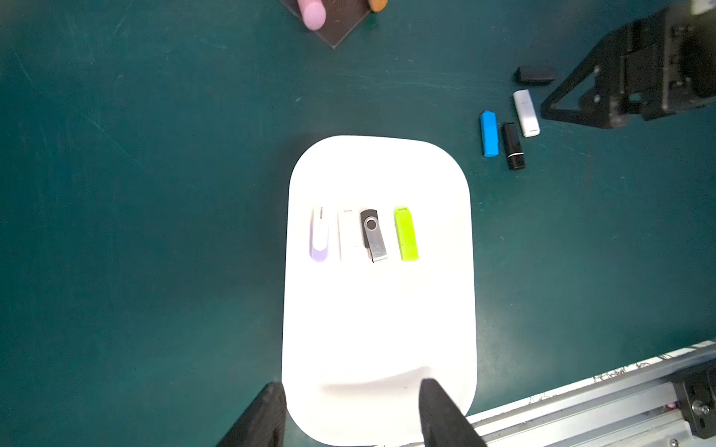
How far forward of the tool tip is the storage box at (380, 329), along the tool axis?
Estimated 136 mm.

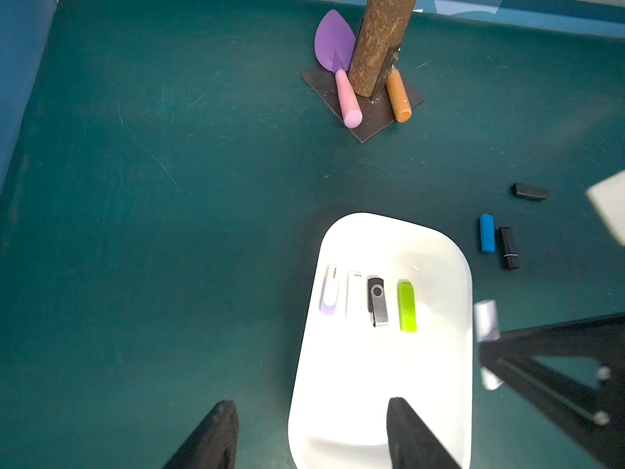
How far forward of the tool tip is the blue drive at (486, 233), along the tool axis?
Estimated 261 mm.

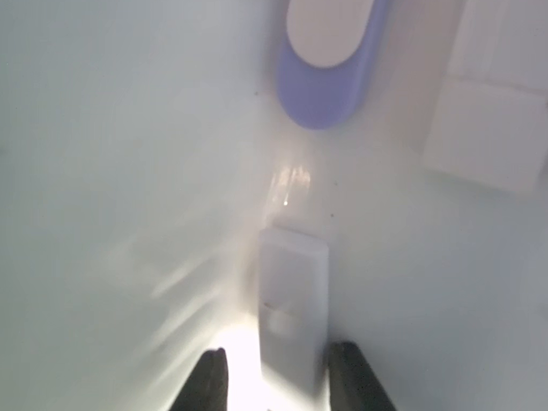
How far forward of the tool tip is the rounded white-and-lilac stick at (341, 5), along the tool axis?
Estimated 13 mm.

